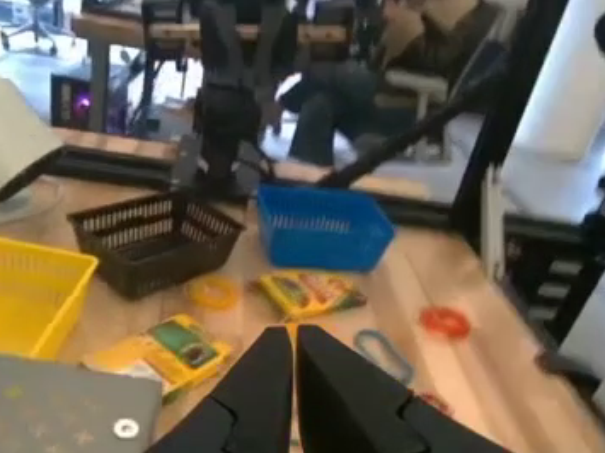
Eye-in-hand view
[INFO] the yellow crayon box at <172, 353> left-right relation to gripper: left
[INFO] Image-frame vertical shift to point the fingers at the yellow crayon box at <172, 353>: down
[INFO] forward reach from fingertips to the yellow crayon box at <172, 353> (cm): 30.9
